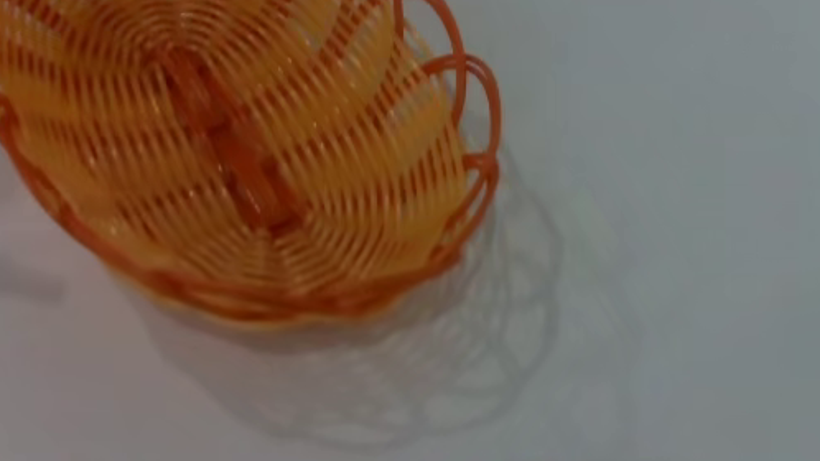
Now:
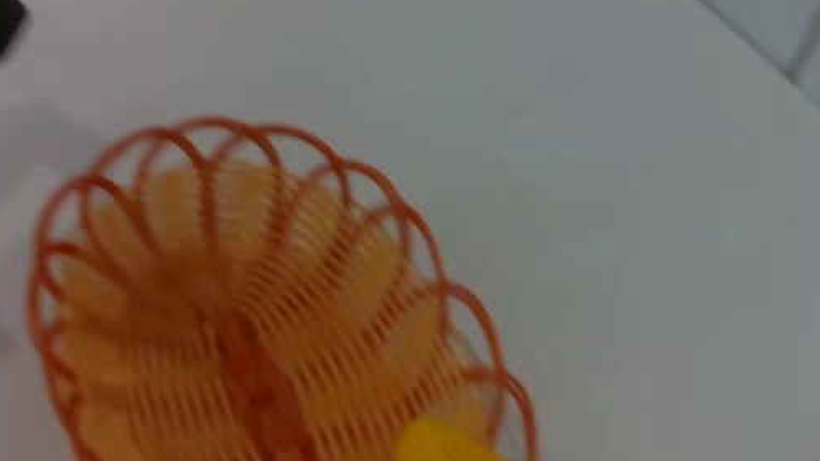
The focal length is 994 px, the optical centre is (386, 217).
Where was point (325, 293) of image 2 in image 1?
[276, 23]
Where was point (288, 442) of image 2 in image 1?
[250, 163]
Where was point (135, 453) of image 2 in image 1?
[86, 178]
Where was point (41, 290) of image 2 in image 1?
out of view
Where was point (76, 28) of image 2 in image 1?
out of view
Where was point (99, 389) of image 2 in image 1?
[40, 119]
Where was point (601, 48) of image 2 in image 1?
out of view
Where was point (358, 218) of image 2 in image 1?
out of view
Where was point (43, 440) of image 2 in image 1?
out of view
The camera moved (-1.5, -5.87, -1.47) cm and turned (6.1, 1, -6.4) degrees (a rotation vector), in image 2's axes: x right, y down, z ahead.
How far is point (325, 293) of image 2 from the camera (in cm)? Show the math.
In image 1: (276, 23)
Lens distortion: small
Corrected for the turn = (276, 23) rotated by (-6.1, -1, 6.4) degrees = (276, 119)
Shift in y = 119 - 293 = -174 px
Pixels from centre = 119 - 217 = -98 px
Depth = (focal length · move down - pixels from centre · move ahead) / shift = (994 · (-5.87) - (-98) · (-1.47)) / (-174) = (-5834.78 - 144.06) / (-174) = -5978.84 / (-174) = 34.4 cm
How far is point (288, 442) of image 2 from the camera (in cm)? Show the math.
In image 1: (250, 163)
Lens distortion: small
Corrected for the turn = (250, 163) rotated by (-6.1, -1, 6.4) degrees = (233, 253)
Shift in y = 253 - 442 = -189 px
Pixels from centre = 253 - 217 = 36 px
Depth = (focal length · move down - pixels from centre · move ahead) / shift = (994 · (-5.87) - 36 · (-1.47)) / (-189) = (-5834.78 - (-52.92)) / (-189) = -5781.86 / (-189) = 30.6 cm
